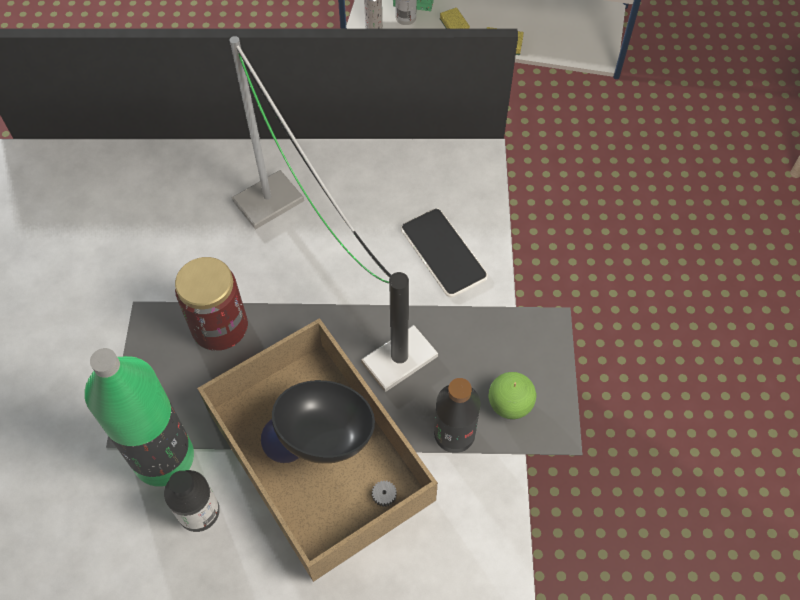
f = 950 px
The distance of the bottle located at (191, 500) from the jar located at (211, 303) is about 0.9 ft.
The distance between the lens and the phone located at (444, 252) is 5.0 ft.
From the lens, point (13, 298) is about 4.9 ft away.
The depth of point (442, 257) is 5.0 ft.
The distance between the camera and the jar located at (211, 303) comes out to 4.3 ft.
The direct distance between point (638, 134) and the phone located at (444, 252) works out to 4.5 ft.
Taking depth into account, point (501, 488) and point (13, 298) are 2.7 ft apart.
